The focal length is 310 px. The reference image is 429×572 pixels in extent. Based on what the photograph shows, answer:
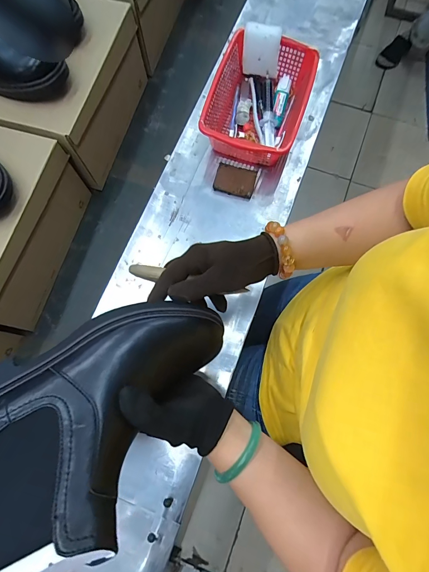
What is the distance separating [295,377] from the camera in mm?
387

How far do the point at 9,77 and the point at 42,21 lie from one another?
0.094m

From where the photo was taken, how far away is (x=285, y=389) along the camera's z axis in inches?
15.94

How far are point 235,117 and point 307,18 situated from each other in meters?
0.301

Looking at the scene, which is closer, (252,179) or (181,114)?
(252,179)

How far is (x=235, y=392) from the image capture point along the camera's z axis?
0.489m

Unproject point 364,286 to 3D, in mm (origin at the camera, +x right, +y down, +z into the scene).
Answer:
(122, 0, 250)

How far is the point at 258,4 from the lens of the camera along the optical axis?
2.059 feet

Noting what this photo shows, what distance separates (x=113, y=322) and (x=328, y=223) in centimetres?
24.3

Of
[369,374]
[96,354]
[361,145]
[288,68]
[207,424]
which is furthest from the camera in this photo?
[361,145]

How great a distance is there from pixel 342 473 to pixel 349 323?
0.106 m

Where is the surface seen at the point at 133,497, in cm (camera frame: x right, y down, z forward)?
(-10.7, 28.3, 41.4)

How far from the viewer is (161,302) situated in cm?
31.2

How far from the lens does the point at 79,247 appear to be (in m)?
0.526

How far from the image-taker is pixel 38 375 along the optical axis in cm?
26.5

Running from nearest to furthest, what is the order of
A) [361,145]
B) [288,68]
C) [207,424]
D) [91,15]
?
[207,424], [91,15], [288,68], [361,145]

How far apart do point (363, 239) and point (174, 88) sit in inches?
19.59

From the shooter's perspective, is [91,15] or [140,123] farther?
[140,123]

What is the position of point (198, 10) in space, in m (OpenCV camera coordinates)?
(-0.033, -0.572, 0.658)

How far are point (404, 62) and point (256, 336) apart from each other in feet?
5.691

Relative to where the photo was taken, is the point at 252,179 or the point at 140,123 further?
the point at 140,123

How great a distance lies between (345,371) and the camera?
229 mm

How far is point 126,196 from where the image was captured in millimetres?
563
